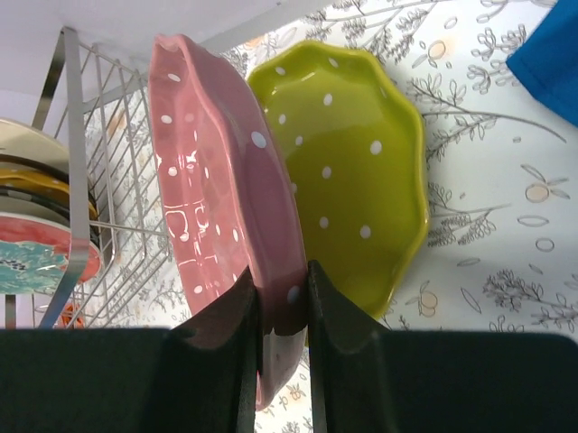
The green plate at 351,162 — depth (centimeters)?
21.4 cm

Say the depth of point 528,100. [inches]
6.1 in

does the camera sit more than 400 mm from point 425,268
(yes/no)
no

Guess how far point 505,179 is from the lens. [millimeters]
163 mm

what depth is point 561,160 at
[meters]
0.148 m

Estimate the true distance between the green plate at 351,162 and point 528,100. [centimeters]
9.2 cm

